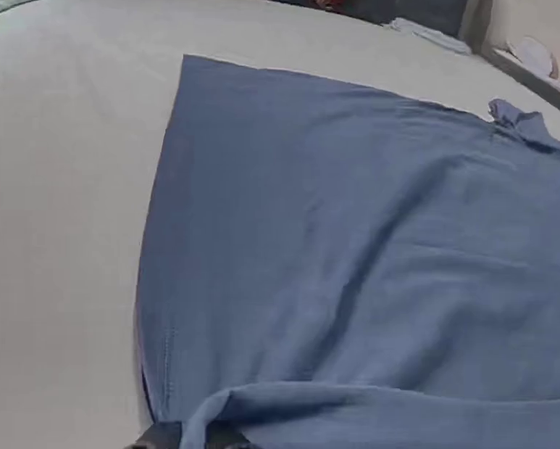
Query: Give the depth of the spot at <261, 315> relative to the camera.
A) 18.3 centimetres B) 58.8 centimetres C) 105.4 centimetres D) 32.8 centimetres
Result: A)
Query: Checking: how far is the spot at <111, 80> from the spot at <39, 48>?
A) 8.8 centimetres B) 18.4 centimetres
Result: B)
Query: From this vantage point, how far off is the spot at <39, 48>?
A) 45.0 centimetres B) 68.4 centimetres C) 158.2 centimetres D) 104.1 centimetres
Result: A)
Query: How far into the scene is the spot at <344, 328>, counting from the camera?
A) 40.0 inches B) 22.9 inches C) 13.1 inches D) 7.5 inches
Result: D)
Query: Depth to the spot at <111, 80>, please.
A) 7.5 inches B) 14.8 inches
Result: B)
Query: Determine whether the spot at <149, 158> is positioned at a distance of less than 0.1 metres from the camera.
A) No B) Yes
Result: A)
